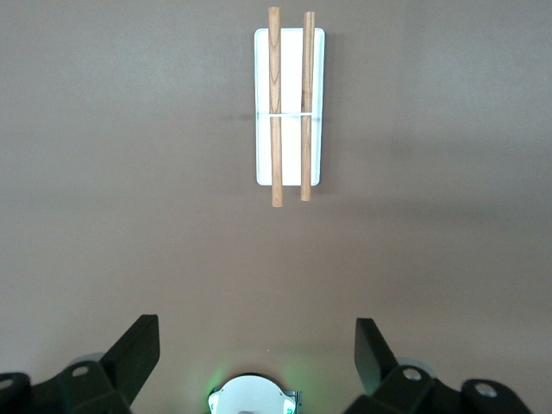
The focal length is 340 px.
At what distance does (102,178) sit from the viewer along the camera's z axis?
587mm

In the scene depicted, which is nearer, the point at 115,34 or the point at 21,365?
the point at 115,34

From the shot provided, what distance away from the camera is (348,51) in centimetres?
50.9

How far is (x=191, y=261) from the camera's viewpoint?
0.63m

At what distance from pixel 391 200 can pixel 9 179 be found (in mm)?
677

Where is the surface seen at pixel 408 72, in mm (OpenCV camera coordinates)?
(201, -214, 514)

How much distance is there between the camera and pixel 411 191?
57.1cm

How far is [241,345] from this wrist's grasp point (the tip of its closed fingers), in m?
0.56

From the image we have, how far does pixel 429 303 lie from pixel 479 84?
0.39m

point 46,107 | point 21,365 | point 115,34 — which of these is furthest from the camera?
point 21,365

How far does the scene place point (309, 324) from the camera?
66.1 centimetres

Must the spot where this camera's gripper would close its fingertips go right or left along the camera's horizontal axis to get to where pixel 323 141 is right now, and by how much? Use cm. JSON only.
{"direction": "right", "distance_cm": 8.3}

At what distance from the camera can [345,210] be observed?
58.6cm

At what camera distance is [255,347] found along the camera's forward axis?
683mm

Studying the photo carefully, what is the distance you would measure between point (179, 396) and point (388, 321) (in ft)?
1.58

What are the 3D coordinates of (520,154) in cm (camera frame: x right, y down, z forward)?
(39.7, -9.2, 54.4)

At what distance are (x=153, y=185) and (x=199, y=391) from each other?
463 mm

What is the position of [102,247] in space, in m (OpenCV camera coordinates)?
(-0.334, 0.070, 0.628)

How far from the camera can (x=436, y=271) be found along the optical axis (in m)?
0.61

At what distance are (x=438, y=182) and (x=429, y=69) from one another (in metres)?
0.18

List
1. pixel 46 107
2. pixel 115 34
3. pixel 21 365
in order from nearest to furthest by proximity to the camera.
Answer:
pixel 115 34
pixel 46 107
pixel 21 365

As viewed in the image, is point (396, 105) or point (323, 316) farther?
point (323, 316)

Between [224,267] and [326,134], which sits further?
[224,267]

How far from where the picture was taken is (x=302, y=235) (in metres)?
0.60

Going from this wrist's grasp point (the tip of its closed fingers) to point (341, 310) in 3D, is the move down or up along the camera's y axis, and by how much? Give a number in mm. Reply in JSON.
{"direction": "down", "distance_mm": 131}

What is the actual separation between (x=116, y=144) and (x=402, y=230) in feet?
1.71

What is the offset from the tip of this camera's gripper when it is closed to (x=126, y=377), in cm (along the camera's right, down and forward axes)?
(-4.5, -0.2, -4.4)
